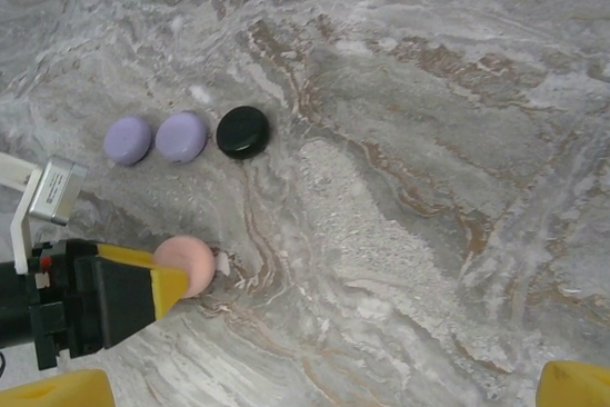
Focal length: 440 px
Prompt: how much distance between gripper fingers and the whitish earbud at pixel [221, 262]
No need to be exact.
Response: 28 cm

